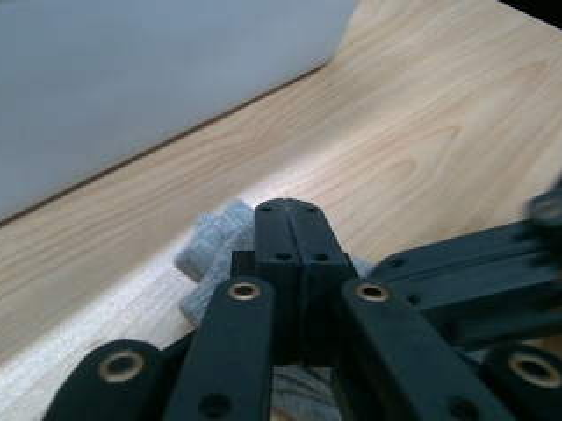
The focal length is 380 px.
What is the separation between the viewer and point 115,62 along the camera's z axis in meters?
0.116

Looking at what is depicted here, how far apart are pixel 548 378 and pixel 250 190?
0.395 feet

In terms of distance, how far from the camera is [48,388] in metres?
0.100

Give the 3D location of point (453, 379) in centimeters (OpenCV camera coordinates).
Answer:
(2.3, 2.2, 5.2)

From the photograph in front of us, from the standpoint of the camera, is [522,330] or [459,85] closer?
[522,330]

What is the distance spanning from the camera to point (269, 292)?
0.069 m

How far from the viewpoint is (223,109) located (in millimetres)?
180

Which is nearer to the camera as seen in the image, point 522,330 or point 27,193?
point 522,330

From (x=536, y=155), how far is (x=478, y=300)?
0.186 m

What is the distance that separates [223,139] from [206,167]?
0.067 ft

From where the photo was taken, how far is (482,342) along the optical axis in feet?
0.265

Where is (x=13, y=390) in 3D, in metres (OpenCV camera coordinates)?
(-0.073, 0.049, 0.097)

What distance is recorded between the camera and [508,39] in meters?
0.321

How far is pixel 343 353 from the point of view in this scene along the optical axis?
73mm

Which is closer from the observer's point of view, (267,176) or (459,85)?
(267,176)

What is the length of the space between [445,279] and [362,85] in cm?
17.4

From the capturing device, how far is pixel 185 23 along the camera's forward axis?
12.7 centimetres

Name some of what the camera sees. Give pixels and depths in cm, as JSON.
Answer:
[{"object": "grey sock", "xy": [216, 244], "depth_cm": 11.4}]
